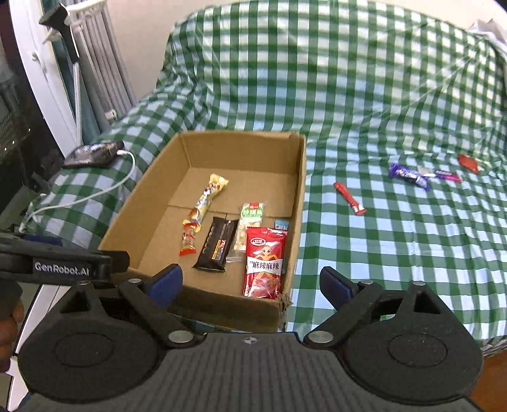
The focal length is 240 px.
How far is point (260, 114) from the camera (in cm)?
69.4
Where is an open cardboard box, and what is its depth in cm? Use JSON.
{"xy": [301, 190], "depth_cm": 33.4}
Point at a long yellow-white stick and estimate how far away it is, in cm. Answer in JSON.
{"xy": [206, 200], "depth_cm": 44.1}
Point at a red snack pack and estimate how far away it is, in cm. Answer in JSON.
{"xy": [265, 263], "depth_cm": 34.2}
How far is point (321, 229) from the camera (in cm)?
43.6
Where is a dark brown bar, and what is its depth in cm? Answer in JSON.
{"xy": [217, 244], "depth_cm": 38.6}
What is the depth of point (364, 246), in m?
0.395
